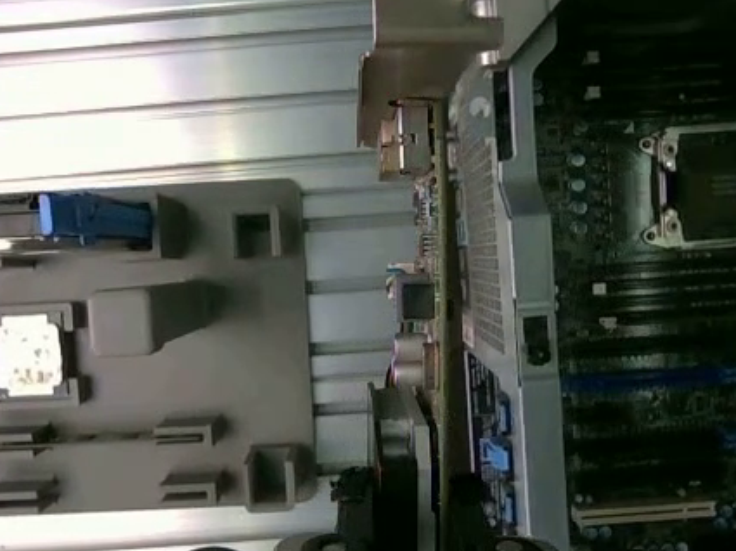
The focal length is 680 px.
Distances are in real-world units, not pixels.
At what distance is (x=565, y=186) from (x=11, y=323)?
13.79 inches

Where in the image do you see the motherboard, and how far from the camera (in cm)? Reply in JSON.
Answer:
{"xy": [719, 357], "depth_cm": 41.9}

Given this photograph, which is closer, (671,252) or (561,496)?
(561,496)

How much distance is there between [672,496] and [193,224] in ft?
1.13

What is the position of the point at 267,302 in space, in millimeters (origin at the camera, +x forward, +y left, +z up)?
(434, 64, -17)

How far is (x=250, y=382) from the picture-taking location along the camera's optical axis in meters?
0.44

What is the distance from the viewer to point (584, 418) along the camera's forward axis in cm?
42.1

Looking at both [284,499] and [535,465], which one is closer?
[535,465]

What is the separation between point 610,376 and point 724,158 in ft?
0.49

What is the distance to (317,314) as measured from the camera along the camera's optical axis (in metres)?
0.44

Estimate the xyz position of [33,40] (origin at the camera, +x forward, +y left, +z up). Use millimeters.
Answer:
(437, 213, 150)

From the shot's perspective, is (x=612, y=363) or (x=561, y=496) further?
(x=612, y=363)

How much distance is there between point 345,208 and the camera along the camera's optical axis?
43.6cm

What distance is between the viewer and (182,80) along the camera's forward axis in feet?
1.43

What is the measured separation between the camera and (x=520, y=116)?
0.928 ft

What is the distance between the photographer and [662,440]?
0.42 m

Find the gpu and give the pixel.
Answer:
[406, 513]

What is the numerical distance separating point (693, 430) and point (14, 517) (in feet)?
1.46

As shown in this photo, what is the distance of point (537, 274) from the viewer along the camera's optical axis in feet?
0.88
